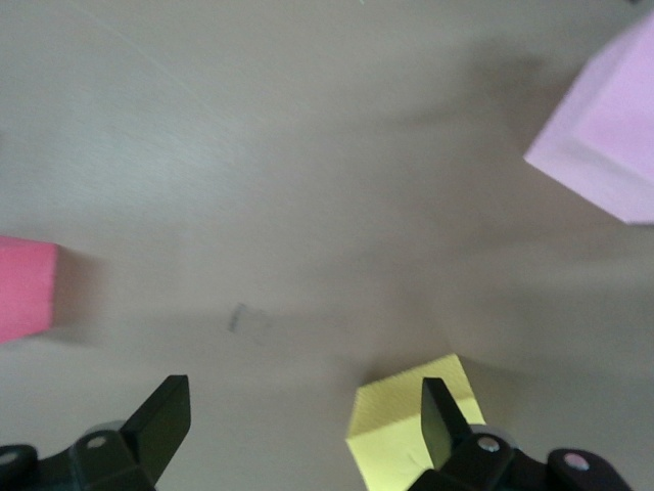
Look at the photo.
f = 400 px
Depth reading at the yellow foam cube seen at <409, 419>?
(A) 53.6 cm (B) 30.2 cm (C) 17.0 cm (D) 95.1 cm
C
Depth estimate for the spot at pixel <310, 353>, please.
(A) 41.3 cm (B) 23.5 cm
B
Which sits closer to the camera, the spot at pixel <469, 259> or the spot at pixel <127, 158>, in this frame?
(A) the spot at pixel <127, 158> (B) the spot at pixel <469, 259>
B
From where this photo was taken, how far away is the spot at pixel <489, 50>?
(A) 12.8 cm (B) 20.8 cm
B
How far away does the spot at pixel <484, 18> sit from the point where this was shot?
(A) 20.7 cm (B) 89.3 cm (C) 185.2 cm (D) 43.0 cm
A
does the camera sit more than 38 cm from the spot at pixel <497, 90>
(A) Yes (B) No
B
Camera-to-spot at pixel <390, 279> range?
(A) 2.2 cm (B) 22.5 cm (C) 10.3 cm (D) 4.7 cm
B
